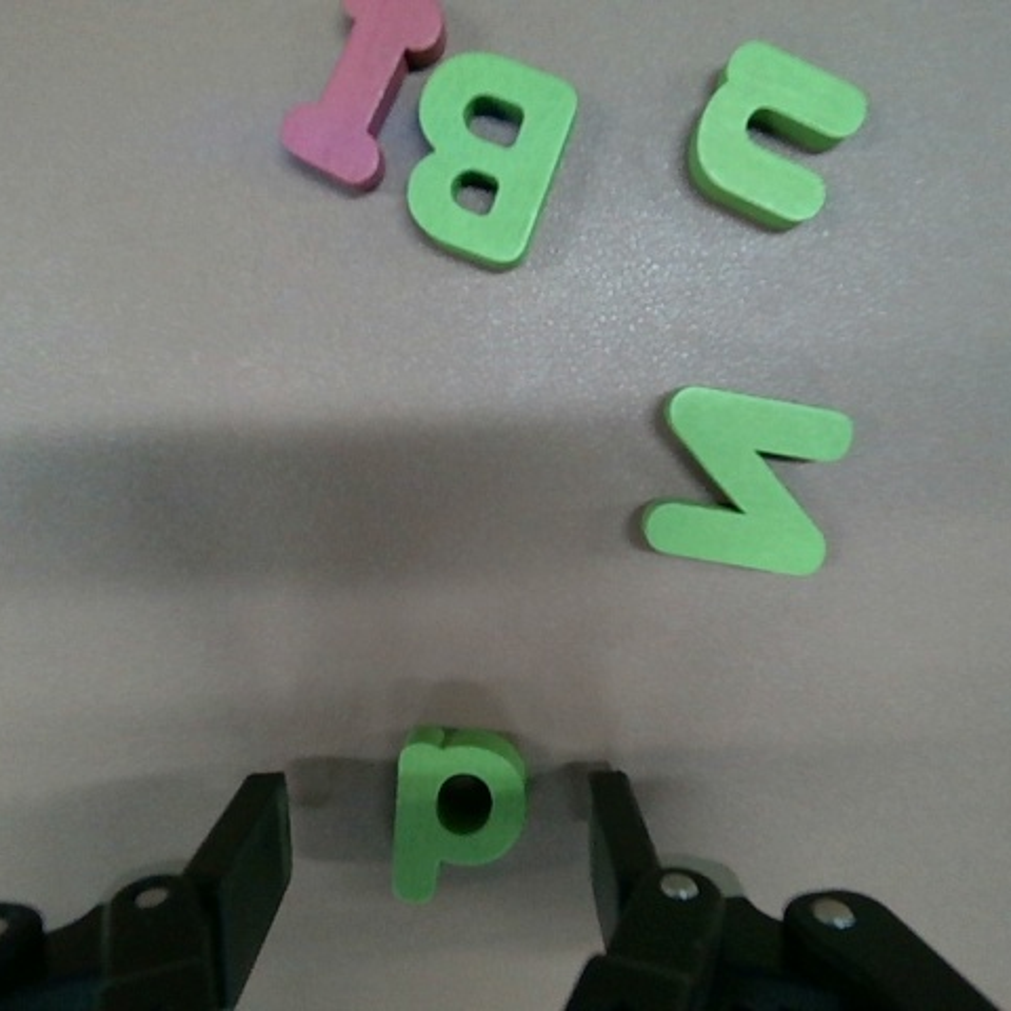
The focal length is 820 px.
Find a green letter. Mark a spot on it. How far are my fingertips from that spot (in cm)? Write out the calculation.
Where the fingertips would meet: pixel (437, 805), depth ≈ 16.4 cm
Green letter: pixel (474, 85), depth ≈ 13.2 cm
Forward = object depth - fingertip depth = 13.2 - 16.4 = -3.2 cm
Right of the fingertips ≈ 0.8 cm
Down from the fingertips ≈ -12.9 cm
Straight-line distance = √(forward² + right² + down²) = √((-3.2)² + 0.8² + (-12.9)²) = 13.3 cm
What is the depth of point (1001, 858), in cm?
15.4
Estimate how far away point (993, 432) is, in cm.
14.4
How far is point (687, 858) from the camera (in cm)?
15.5
